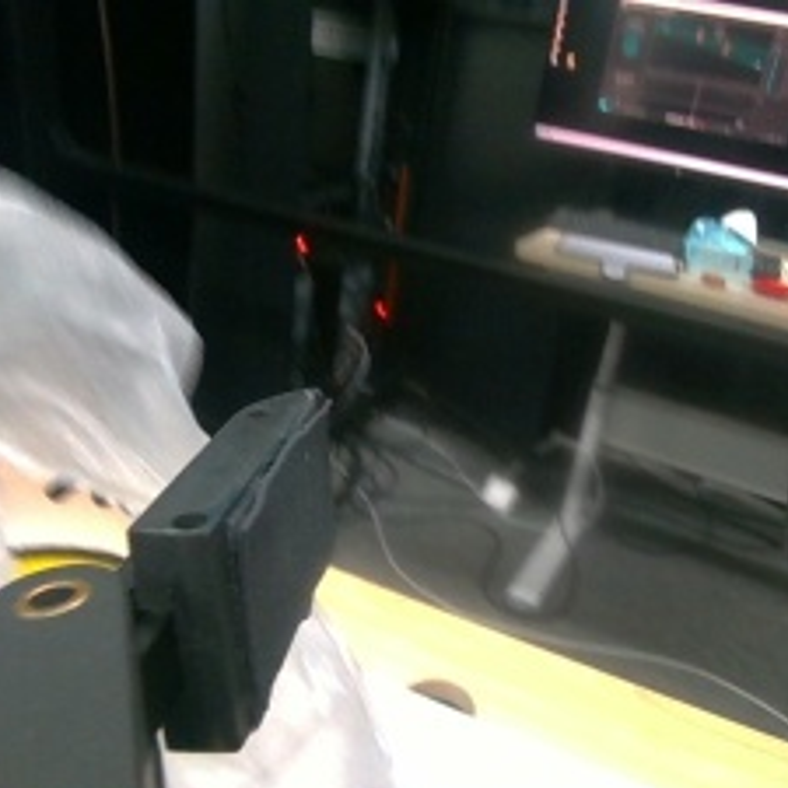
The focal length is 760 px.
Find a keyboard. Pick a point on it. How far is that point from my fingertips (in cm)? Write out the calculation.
Where the fingertips would meet: pixel (559, 464), depth ≈ 11.2 cm
Keyboard: pixel (632, 246), depth ≈ 133.3 cm
Forward = object depth - fingertip depth = 133.3 - 11.2 = 122.1 cm
Right of the fingertips ≈ 22.3 cm
Down from the fingertips ≈ -30.9 cm
Distance = √(forward² + right² + down²) = √(122.1² + 22.3² + (-30.9)²) = 127.9 cm
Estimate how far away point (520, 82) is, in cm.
184.0
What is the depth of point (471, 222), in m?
2.016
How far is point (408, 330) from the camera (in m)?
2.151
